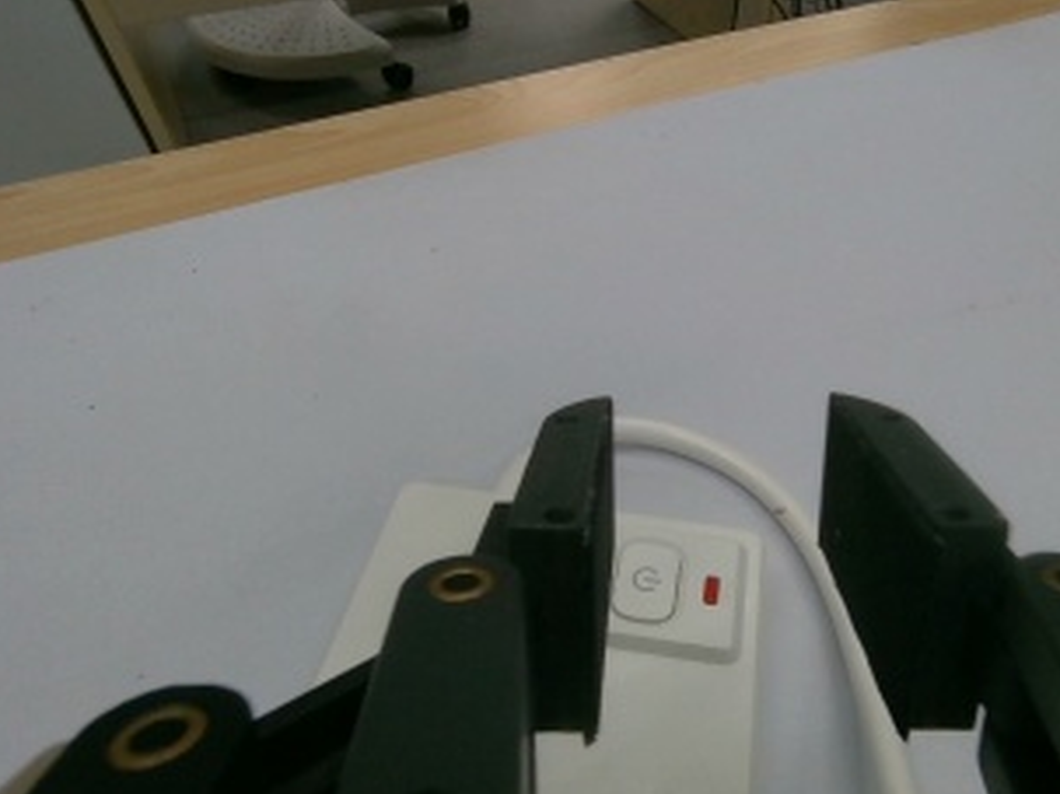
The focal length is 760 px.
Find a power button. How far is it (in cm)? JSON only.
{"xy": [648, 578], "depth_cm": 16.0}
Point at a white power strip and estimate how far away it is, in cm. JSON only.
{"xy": [652, 781], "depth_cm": 13.6}
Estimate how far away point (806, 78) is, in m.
0.38
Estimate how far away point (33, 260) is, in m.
0.27
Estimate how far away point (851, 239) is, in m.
0.29
